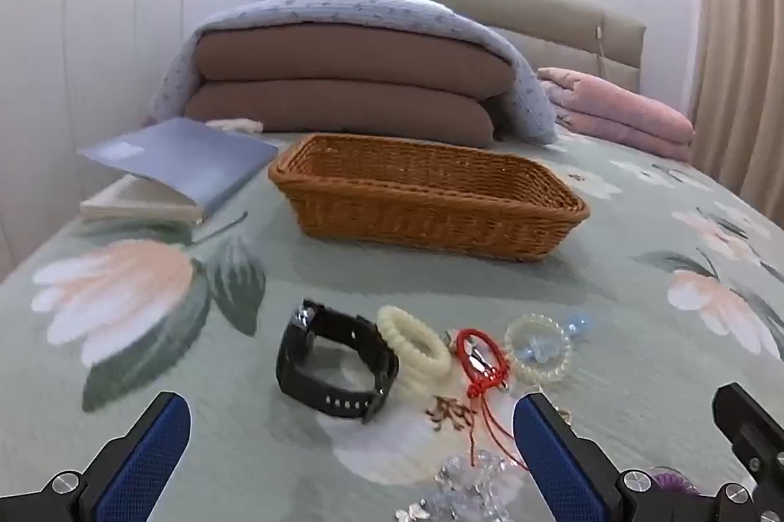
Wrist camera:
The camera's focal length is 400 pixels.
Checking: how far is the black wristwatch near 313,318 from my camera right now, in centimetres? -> 21.3 centimetres.
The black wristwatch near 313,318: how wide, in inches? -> 2.4 inches.
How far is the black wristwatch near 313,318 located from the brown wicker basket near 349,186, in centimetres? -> 13.1 centimetres.
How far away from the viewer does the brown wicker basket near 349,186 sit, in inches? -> 11.9 inches.
